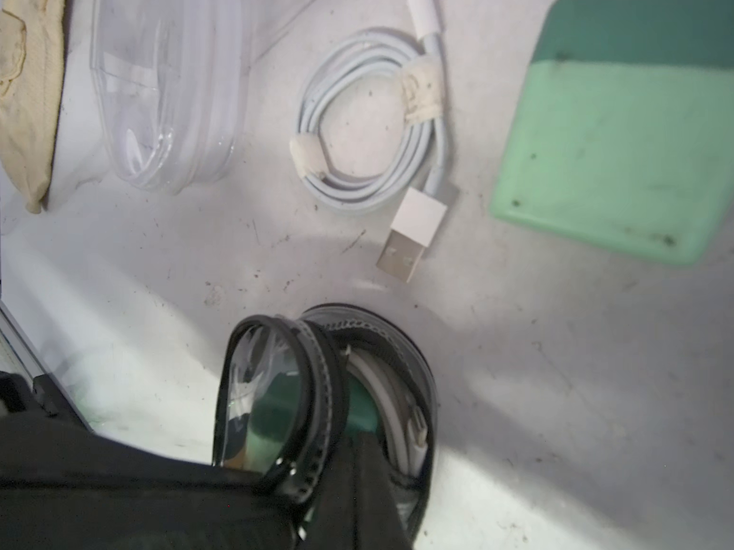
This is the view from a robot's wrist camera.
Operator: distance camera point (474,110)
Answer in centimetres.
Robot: Point (474,110) appears at a camera distance of 10.1 cm.
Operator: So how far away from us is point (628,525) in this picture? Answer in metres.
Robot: In camera coordinates, point (628,525) has a depth of 0.093 m.
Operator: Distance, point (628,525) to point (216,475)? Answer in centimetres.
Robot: As the crow flies, point (628,525) to point (216,475) is 11.3 cm.
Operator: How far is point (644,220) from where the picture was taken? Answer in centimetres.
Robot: The depth of point (644,220) is 6.4 cm.
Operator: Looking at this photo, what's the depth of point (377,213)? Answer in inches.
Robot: Point (377,213) sits 4.7 in from the camera.
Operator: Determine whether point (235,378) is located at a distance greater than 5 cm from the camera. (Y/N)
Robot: Y
